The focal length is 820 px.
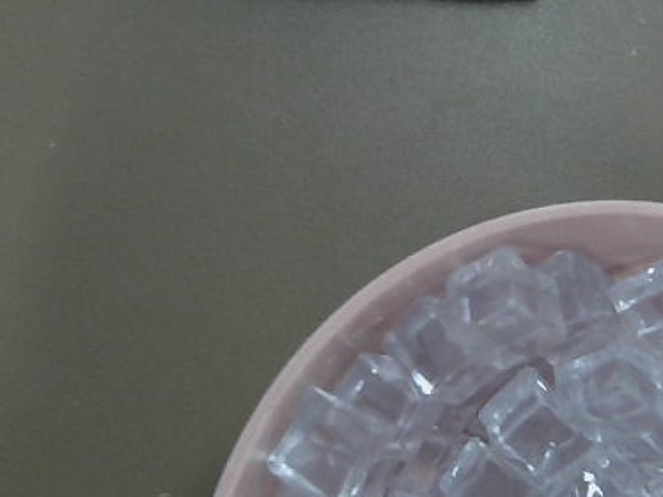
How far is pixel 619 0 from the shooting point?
0.308m

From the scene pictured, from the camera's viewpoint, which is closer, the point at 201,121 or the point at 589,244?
the point at 589,244

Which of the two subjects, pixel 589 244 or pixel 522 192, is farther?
pixel 522 192

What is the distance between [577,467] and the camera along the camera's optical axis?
0.218 meters

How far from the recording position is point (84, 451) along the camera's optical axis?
27.2cm

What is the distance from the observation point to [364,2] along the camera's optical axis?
0.302 meters

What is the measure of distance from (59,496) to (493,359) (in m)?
0.151

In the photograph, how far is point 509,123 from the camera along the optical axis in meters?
0.298

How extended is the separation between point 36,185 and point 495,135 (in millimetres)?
160

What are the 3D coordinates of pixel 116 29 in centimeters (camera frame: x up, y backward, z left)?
(7.5, -29.5, 7.4)

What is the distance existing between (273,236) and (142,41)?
0.082 metres

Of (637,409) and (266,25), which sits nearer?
(637,409)

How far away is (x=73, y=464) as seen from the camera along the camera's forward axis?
0.890ft

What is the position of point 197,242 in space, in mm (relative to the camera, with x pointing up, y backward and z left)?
(2, -285, 45)

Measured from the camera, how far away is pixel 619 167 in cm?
29.7

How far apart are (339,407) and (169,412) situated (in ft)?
0.287

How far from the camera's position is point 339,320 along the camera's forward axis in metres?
0.187

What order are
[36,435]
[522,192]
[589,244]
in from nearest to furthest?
[589,244], [36,435], [522,192]

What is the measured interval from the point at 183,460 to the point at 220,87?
0.421ft

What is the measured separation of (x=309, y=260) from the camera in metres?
0.286

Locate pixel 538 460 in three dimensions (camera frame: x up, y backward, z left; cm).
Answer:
(-5.8, -21.8, -5.6)

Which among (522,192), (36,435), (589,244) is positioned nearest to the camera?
(589,244)

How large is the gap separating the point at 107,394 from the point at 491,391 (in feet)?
0.430
